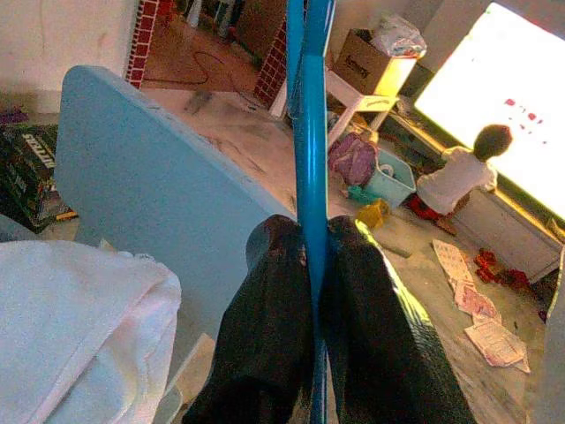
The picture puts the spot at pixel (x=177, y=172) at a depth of 378 millimeters.
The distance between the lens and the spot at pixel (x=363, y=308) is 64 millimeters.
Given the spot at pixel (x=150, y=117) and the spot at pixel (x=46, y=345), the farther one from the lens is the spot at pixel (x=150, y=117).
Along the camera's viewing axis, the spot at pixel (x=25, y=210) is 927 millimeters out.
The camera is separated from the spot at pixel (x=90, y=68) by 400 millimeters.
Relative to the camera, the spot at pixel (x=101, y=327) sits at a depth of 217 millimeters.
